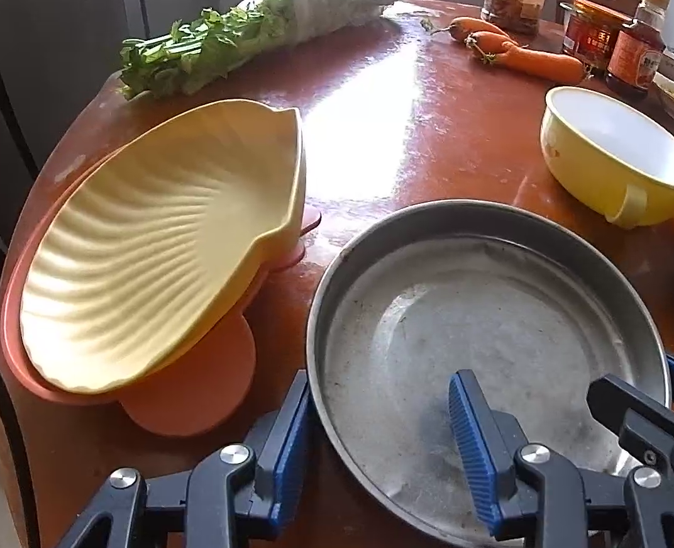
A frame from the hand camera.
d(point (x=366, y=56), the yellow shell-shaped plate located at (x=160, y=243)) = 29.3 cm.
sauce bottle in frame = Yes.
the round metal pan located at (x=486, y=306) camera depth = 14.8 cm.
